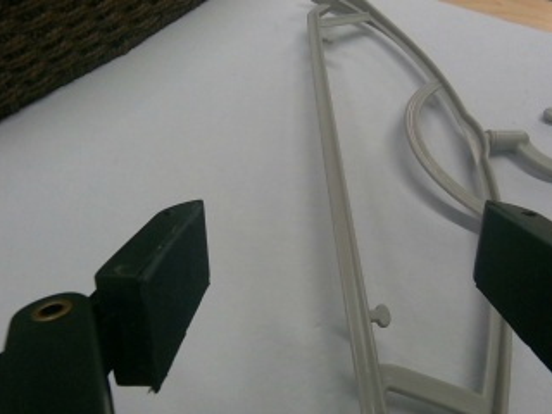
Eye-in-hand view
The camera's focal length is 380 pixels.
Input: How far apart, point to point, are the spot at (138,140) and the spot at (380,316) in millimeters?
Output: 208 millimetres
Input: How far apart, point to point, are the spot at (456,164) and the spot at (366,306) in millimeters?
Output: 117 millimetres
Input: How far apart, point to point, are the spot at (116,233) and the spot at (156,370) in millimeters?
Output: 183 millimetres
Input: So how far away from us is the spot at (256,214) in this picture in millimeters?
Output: 236 millimetres
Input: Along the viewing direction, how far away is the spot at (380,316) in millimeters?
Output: 192 millimetres
